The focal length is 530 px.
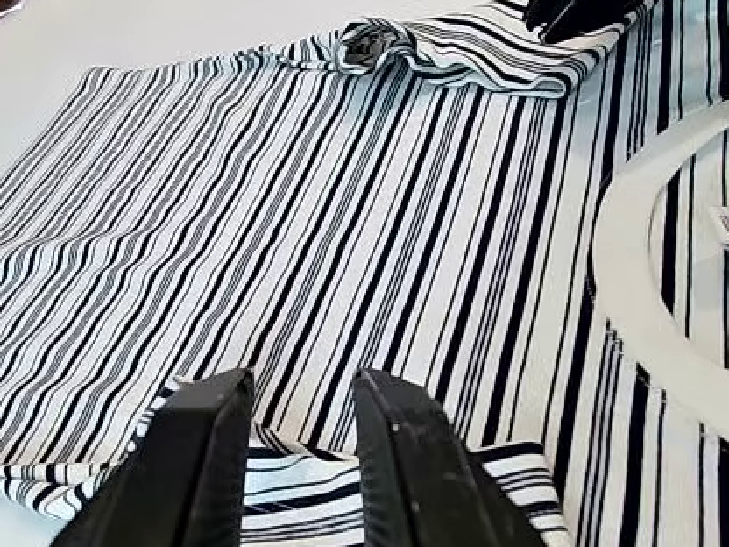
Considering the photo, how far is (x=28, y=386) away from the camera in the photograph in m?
0.225

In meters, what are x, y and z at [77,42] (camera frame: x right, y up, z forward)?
(-0.260, 0.206, 0.501)

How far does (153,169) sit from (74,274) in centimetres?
8.4

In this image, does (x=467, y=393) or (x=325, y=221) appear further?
(x=325, y=221)

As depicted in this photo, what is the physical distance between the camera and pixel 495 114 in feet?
0.906

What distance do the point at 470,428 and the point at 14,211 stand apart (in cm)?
31.8

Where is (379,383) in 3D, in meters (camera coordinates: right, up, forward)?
(0.003, -0.018, 0.087)

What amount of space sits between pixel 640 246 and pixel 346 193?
0.127m

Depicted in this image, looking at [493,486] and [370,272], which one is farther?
[370,272]

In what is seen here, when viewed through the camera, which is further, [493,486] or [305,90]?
[305,90]

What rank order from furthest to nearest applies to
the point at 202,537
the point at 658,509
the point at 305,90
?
the point at 305,90, the point at 658,509, the point at 202,537

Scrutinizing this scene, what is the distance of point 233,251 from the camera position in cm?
25.7

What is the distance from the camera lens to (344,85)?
32.9 cm

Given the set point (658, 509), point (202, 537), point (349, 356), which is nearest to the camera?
point (202, 537)

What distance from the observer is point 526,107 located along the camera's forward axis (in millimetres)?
273

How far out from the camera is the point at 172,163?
32.5cm

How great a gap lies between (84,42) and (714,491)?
557 millimetres

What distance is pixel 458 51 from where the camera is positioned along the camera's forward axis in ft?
0.971

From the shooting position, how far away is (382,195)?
257 millimetres

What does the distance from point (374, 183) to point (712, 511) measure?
0.185 m

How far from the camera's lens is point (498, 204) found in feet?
0.771

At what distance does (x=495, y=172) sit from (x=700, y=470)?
0.477 ft

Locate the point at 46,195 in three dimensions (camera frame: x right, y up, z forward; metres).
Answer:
(-0.203, 0.050, 0.336)
